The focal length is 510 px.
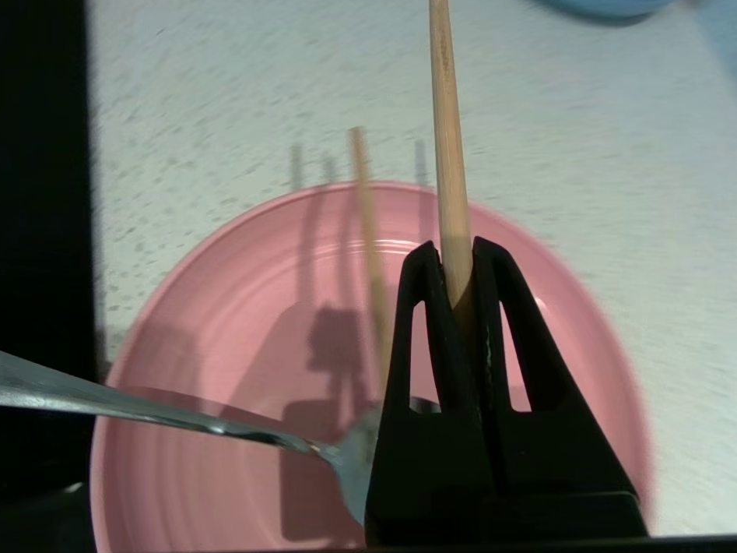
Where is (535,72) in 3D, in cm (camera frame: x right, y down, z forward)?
(11.0, -13.5, 32.5)

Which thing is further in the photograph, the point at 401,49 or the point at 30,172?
the point at 401,49

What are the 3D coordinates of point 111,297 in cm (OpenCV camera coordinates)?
(-10.0, 0.8, 20.8)

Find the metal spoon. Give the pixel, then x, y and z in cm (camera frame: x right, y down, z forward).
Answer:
(114, 403), at (-7.6, 3.8, 16.1)

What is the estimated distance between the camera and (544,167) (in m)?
0.287

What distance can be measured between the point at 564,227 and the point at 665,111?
0.146m

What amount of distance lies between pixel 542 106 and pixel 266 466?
0.852ft

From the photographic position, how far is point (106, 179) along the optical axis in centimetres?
23.0

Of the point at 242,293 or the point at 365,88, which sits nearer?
the point at 242,293

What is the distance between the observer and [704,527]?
0.212 m

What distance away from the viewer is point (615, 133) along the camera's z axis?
0.314m

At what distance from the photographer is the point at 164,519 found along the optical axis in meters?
0.169

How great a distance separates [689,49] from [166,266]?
408 millimetres

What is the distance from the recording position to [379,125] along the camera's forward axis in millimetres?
276

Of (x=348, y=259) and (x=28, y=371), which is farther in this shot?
(x=348, y=259)

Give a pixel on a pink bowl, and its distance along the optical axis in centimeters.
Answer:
(232, 307), 20.6 centimeters

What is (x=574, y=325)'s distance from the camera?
0.222m

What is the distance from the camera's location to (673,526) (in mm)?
209

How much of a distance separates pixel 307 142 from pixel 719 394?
0.248 metres
